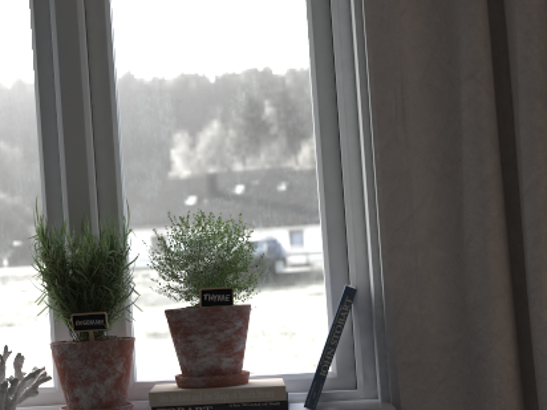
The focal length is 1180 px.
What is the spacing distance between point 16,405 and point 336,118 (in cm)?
78

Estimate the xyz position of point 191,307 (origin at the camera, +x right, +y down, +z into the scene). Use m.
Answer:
(-0.14, 0.18, 2.07)

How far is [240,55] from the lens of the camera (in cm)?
224

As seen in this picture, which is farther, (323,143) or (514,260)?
(323,143)

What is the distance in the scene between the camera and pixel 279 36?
88.3 inches

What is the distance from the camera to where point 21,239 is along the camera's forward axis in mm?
2223

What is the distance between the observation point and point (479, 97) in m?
1.97

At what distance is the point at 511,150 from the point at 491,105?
0.35 feet

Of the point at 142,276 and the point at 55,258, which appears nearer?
the point at 55,258

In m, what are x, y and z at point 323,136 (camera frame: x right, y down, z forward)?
(0.09, -0.13, 2.21)

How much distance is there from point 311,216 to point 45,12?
25.0 inches

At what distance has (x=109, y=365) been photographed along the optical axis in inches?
80.0

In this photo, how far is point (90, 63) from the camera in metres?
2.22

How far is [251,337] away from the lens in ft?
7.25

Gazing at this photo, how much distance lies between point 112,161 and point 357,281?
1.66ft

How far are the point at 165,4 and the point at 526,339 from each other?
0.90m

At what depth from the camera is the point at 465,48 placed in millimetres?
1982

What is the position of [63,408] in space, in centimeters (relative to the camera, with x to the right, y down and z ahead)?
(-38, 37, 209)

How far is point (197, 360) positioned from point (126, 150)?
1.47 feet

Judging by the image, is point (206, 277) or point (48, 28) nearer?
point (206, 277)

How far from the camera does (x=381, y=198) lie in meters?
2.08
